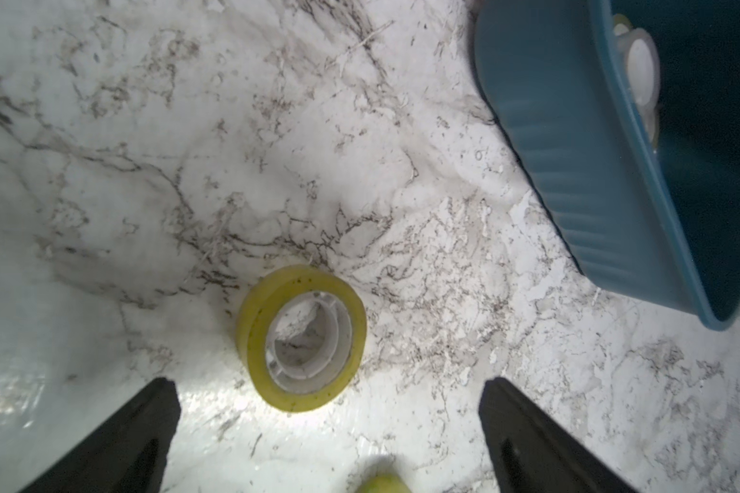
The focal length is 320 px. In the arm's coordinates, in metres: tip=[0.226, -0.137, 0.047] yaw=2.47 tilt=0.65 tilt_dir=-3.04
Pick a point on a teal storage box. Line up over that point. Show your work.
Teal storage box: pixel (657, 215)
Going straight down, the gripper lands at: (277, 342)
Offset right in the picture ≈ 0.156 m
Offset up in the picture ≈ 0.046 m
Picture right, in the arm's axes = (cos(yaw), sin(yaw)) = (cos(2.47), sin(2.47)) = (-0.783, 0.622)
Picture up, in the arm's axes = (-sin(yaw), cos(yaw)) = (-0.622, -0.783)
Move = offset right × picture right + offset up × picture up = 0.156 × (-0.783, 0.622) + 0.046 × (-0.622, -0.783) = (-0.151, 0.061) m
New position = tip + move = (0.226, -0.137) + (-0.151, 0.061) = (0.075, -0.076) m
Length of the move = √((-0.151)² + 0.061²) = 0.163 m
Already lined up (within 0.02 m)? 0.163 ≥ 0.02, so no
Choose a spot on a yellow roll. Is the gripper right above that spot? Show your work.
Yellow roll: pixel (296, 393)
Going straight down, the gripper lands at: (277, 342)
Offset right in the picture ≈ 0.000 m
Offset up in the picture ≈ -0.011 m
Picture right, in the arm's axes = (cos(yaw), sin(yaw)) = (cos(2.47), sin(2.47)) = (-0.783, 0.622)
Picture up, in the arm's axes = (-sin(yaw), cos(yaw)) = (-0.622, -0.783)
Move = offset right × picture right + offset up × picture up = 0.000 × (-0.783, 0.622) + (-0.011) × (-0.622, -0.783) = (0.007, 0.009) m
New position = tip + move = (0.226, -0.137) + (0.007, 0.009) = (0.233, -0.128) m
Length of the move = √(0.007² + 0.009²) = 0.011 m
Lined up (within 0.02 m)? 0.011 < 0.02, so yes
